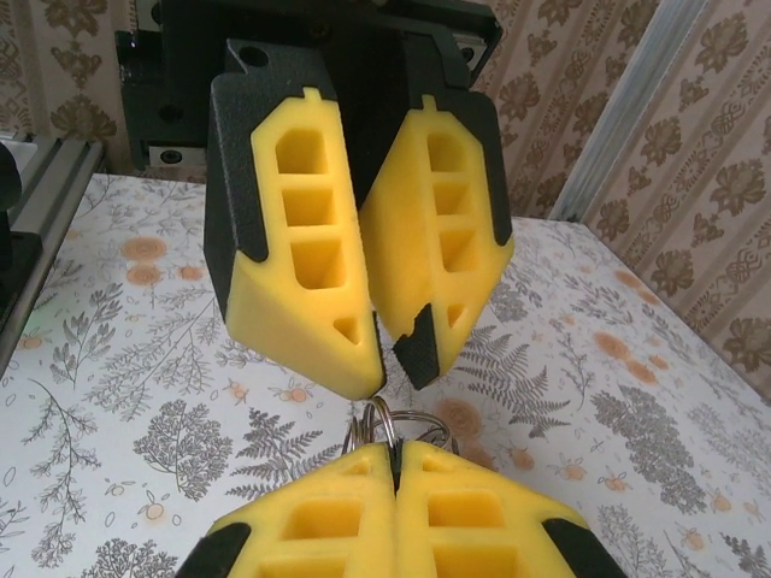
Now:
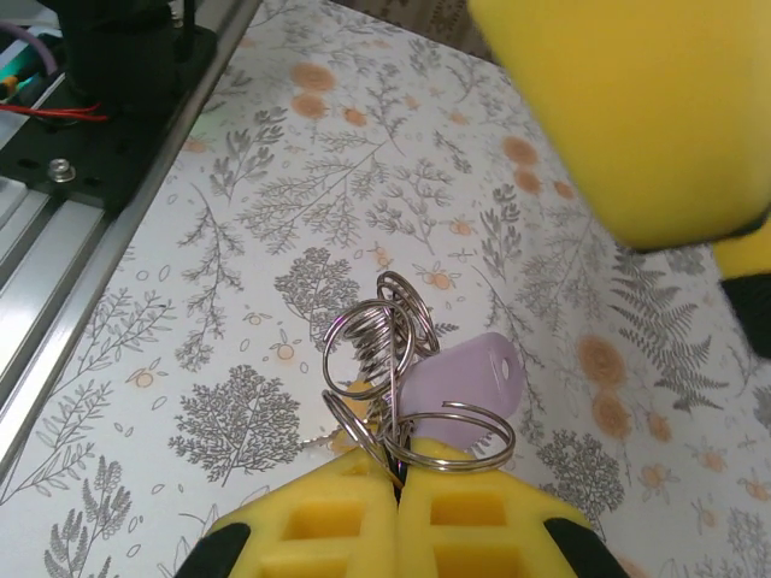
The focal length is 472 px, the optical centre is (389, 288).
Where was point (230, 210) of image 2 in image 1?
[76, 392]
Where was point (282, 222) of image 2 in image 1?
[133, 387]
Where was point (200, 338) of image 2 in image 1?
[59, 530]
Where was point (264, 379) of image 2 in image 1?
[136, 547]
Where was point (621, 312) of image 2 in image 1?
[466, 370]
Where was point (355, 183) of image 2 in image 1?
[201, 331]
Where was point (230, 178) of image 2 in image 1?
[72, 362]
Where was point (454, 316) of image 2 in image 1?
[316, 422]
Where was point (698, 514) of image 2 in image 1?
hidden
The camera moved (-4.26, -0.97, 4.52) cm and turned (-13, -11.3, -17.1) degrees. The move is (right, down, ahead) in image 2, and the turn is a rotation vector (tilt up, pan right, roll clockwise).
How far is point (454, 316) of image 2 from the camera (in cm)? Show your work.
In image 1: (316, 422)
Lens distortion: small
Without the rotation = (316, 422) rotated by (13, 11.3, 17.1) degrees = (391, 299)
Disparity in x = 391 - 454 = -63 px
Pixels from centre = 391 - 389 = 2 px
Depth = (focal length × move right - pixels from centre × move ahead) / disparity = (472 × (-4.26) - 2 × 4.52) / (-63) = (-2010.72 - 9.04) / (-63) = -2019.76 / (-63) = 32.1 cm
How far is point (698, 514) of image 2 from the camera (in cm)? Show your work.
In image 1: hidden, so can't triangulate
Estimated depth ≈ 29.3 cm
